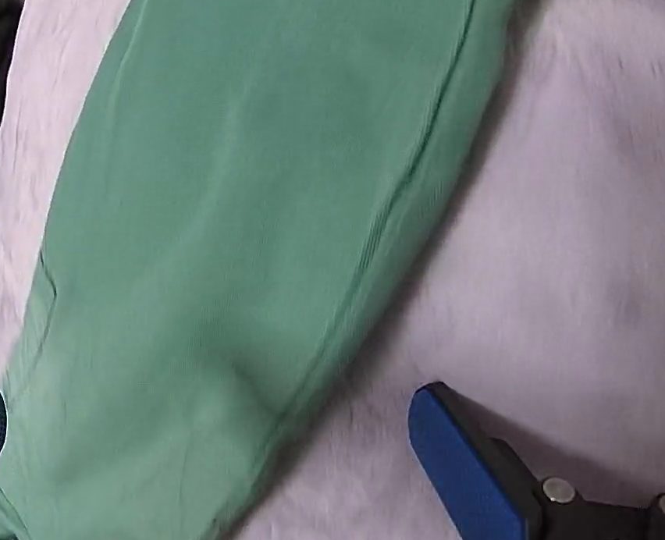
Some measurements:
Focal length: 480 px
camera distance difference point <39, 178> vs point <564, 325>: 13.9 centimeters.
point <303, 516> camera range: 13.3 centimeters.
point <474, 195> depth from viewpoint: 10.5 centimeters.
